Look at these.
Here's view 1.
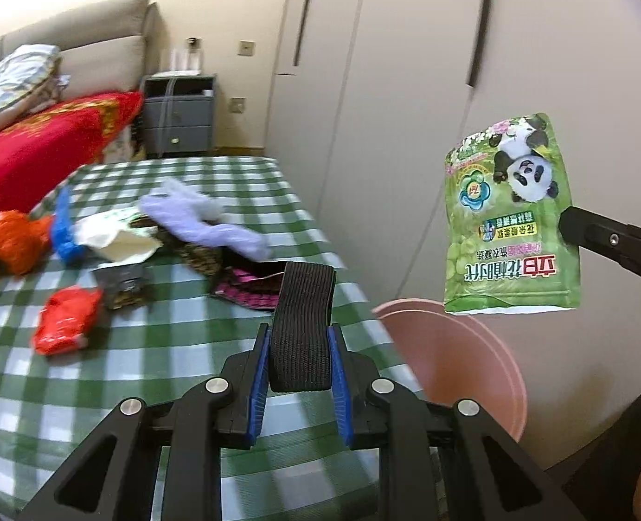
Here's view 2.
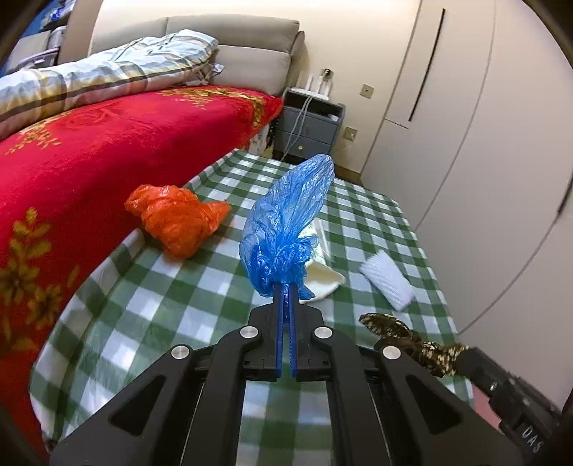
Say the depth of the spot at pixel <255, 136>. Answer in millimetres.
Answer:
765 millimeters.
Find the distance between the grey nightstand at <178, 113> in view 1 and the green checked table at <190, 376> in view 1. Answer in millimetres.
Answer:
1203 millimeters.
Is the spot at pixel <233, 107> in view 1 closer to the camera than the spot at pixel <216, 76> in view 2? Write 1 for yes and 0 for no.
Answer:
0
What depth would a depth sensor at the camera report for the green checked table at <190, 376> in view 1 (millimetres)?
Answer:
193 millimeters.
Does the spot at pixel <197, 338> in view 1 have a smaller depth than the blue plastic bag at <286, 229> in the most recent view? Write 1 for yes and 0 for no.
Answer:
0
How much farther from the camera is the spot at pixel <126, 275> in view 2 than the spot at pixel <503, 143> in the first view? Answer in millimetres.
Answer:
45 millimeters.
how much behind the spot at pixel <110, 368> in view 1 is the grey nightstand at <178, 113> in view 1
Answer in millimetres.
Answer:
835 millimeters.
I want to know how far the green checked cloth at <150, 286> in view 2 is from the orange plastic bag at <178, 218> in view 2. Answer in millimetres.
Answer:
79 millimeters.
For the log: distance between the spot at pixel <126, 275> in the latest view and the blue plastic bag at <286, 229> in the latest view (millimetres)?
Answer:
194 millimeters.
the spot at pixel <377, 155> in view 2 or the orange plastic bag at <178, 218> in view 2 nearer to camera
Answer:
The orange plastic bag at <178, 218> in view 2.
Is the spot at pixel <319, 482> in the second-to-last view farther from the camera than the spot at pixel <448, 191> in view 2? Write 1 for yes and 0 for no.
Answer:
0
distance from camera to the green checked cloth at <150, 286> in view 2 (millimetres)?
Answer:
195 millimeters.
